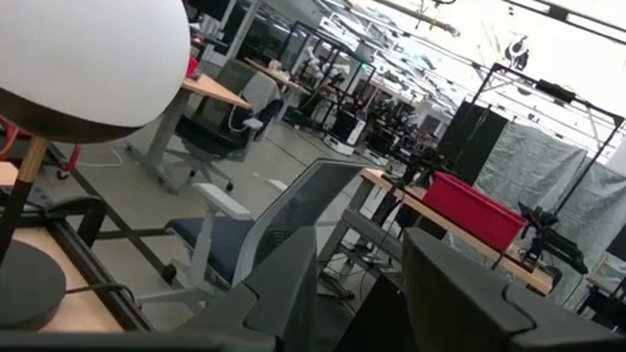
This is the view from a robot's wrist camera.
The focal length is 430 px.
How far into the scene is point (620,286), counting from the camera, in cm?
220.4 cm
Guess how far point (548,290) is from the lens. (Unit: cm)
219.5 cm
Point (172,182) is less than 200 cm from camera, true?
no
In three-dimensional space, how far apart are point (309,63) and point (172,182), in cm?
292.0 cm
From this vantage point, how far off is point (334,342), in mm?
2341 mm
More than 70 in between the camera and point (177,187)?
yes
